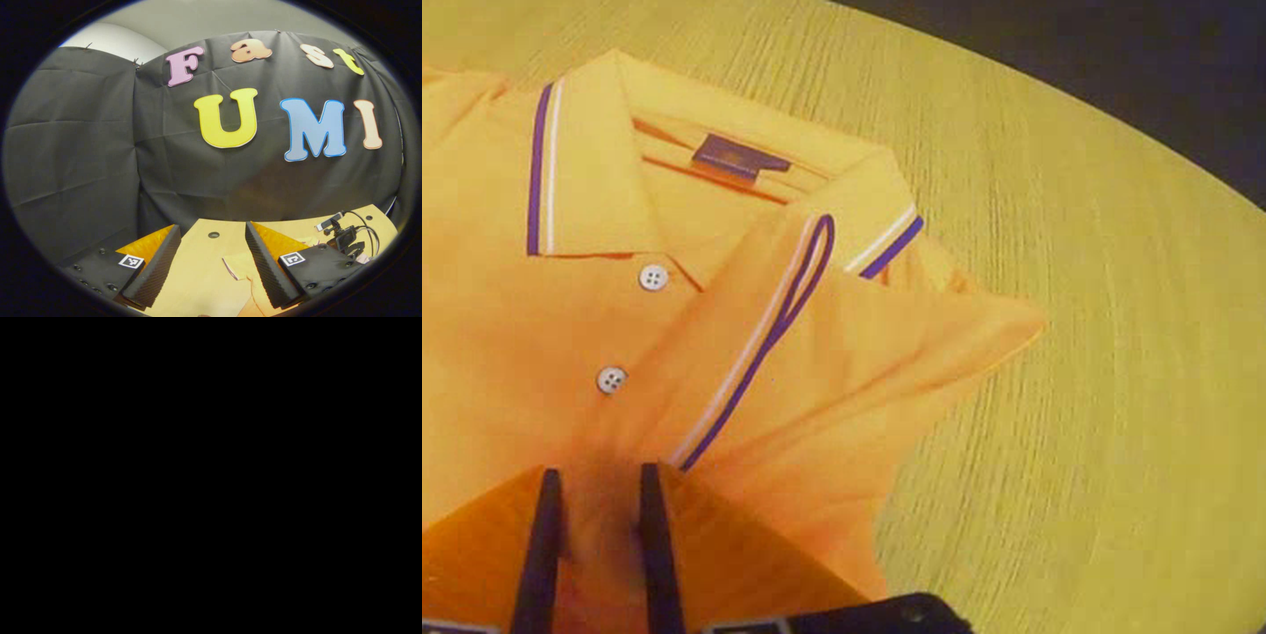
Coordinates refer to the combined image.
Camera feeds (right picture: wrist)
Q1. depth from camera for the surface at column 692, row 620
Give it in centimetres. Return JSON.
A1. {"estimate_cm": 8.3}

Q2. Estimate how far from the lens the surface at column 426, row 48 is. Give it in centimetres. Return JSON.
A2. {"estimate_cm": 20.3}

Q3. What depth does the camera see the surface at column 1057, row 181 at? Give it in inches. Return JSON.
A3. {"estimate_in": 12.9}

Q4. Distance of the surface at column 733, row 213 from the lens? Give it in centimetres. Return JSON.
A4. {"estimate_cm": 21.5}

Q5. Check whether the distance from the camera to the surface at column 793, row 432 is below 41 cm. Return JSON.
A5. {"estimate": true}

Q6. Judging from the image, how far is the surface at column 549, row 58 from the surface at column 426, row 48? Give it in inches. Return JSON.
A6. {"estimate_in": 2.7}

